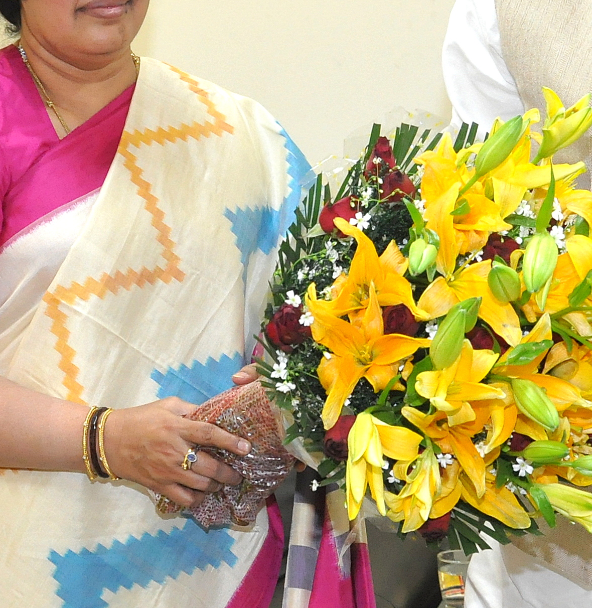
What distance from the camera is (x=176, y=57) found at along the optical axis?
2.91m

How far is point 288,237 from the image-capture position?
1.40 meters

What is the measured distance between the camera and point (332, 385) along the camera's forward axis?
109 cm

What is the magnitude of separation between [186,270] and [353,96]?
1193mm

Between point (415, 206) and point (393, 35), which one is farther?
point (393, 35)

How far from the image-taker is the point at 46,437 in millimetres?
1607

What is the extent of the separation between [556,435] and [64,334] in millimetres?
788

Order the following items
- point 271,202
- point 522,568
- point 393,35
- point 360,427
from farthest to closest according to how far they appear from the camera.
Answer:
point 393,35 > point 271,202 > point 522,568 > point 360,427

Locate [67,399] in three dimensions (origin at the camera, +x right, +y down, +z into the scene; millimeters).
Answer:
(-282, 117, 1660)

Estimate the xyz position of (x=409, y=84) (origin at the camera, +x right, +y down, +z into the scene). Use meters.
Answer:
(0.24, -0.48, 2.78)

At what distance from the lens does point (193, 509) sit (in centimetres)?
165

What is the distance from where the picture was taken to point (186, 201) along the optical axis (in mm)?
1739

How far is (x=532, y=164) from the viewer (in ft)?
3.62

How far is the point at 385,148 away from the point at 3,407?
65 centimetres

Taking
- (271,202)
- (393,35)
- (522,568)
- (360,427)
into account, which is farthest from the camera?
(393,35)

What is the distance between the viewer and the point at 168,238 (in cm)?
172

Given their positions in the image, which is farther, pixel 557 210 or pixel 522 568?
pixel 522 568

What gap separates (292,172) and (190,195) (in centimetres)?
17

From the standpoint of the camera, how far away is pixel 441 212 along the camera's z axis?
3.39 ft

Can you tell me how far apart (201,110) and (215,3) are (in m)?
1.11

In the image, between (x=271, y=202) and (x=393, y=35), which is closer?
(x=271, y=202)

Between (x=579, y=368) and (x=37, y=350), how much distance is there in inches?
32.3

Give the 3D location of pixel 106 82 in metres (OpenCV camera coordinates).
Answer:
(-0.26, -0.30, 1.79)
